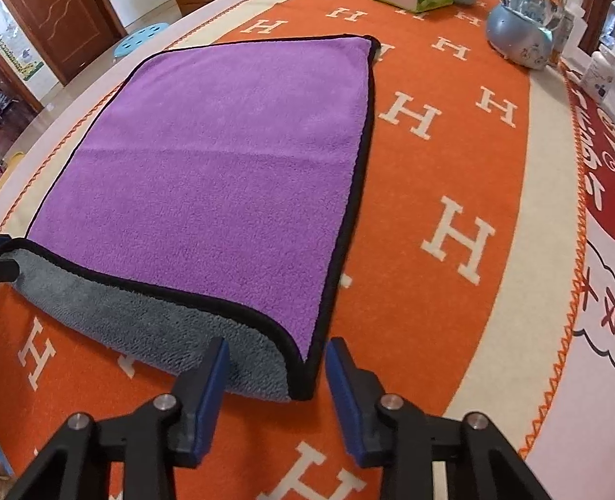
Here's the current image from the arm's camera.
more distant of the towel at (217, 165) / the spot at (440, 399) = towel at (217, 165)
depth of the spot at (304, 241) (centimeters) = 17.5
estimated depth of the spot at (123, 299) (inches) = 6.0
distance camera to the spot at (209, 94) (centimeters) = 24.3
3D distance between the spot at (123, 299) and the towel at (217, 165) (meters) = 0.114
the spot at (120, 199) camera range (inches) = 7.9
